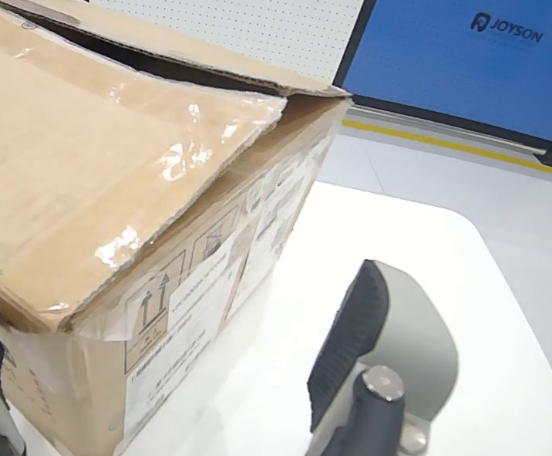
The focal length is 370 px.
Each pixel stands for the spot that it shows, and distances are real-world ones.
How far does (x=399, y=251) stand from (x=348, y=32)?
2147 millimetres

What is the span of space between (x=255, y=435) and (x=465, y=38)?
2.59 metres

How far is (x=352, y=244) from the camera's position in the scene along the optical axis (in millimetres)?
418

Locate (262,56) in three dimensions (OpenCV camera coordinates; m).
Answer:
(-0.086, -0.985, 2.311)

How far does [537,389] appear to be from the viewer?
0.35m

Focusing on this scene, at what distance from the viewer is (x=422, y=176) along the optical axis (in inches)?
80.63

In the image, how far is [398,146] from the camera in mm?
2238

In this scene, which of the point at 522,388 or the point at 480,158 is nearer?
the point at 522,388

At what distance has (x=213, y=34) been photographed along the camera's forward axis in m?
2.19

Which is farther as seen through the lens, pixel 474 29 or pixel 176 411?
pixel 474 29

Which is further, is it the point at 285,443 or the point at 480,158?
the point at 480,158

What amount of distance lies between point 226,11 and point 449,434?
2299 millimetres

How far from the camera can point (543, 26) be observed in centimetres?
228.6

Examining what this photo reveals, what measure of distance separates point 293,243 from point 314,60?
2.20 metres

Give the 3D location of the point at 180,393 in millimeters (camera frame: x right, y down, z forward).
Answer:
(-67, 120, 246)

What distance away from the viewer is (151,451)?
0.21 meters

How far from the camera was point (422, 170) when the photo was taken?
6.879 ft
